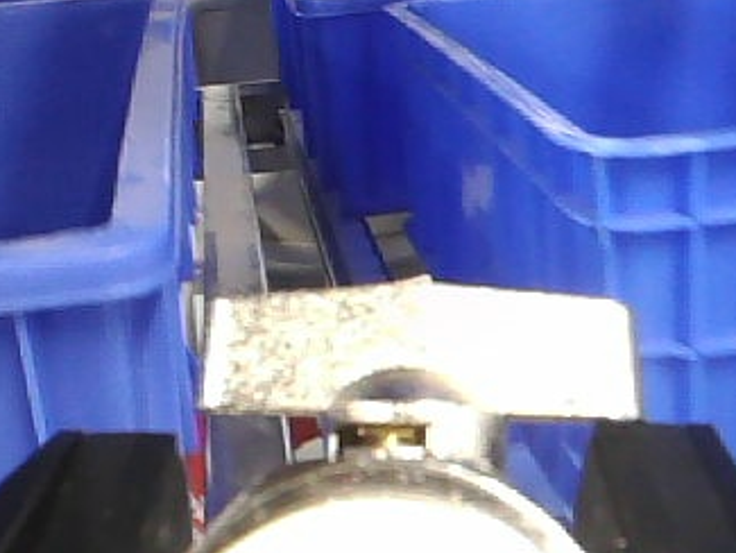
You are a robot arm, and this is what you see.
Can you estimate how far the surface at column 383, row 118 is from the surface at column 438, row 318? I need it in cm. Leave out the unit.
67.1
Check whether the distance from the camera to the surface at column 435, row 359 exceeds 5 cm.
yes
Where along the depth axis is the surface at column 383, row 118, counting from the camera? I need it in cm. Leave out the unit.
77.1
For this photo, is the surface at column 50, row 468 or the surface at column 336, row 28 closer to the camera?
surface at column 50, row 468
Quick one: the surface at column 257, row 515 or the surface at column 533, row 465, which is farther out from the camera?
surface at column 533, row 465
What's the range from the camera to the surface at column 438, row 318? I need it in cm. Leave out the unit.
11.0
